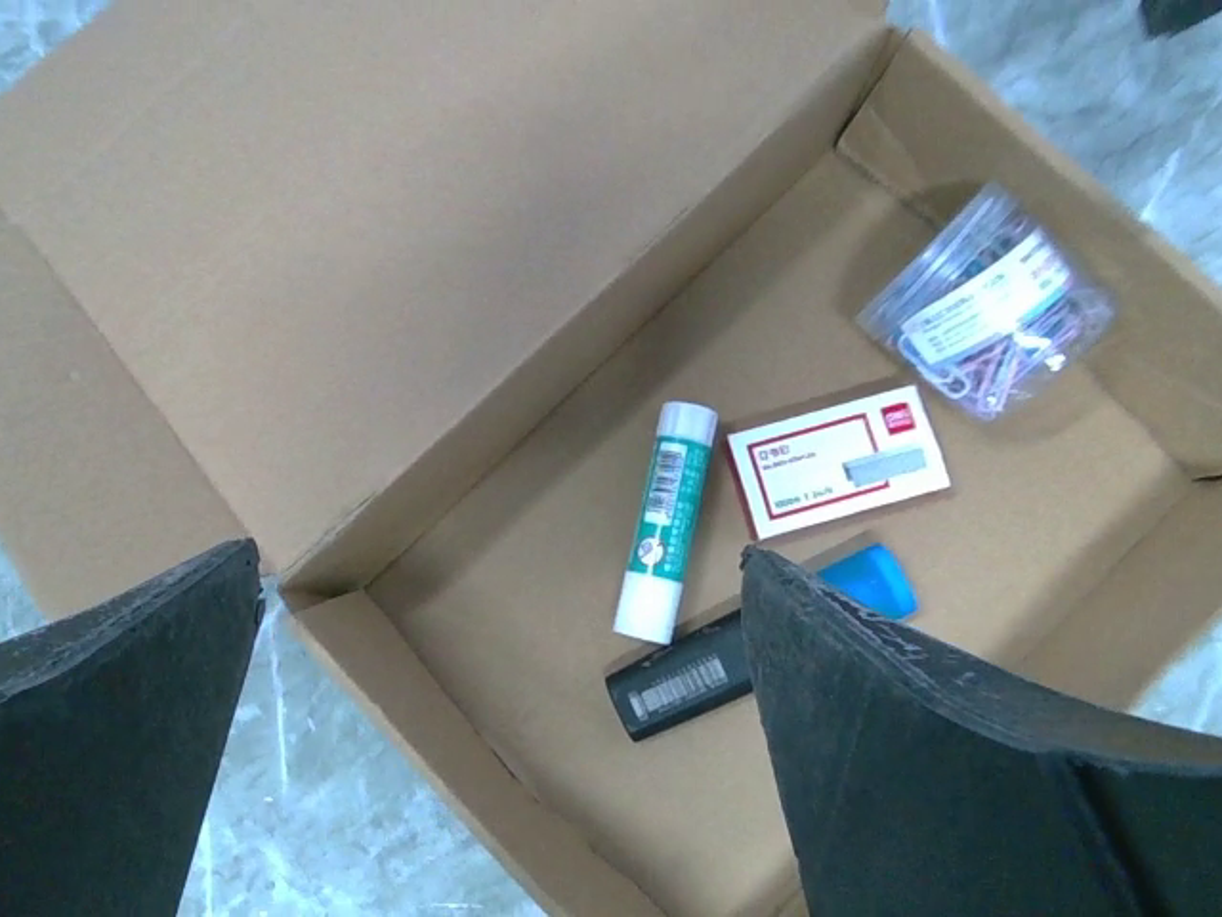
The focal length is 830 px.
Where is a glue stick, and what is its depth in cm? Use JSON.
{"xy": [667, 520], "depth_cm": 27.5}
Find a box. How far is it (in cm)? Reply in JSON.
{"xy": [346, 276], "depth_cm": 26.4}
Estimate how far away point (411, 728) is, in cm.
23.6
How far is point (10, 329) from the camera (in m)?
0.267
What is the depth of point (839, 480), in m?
0.278
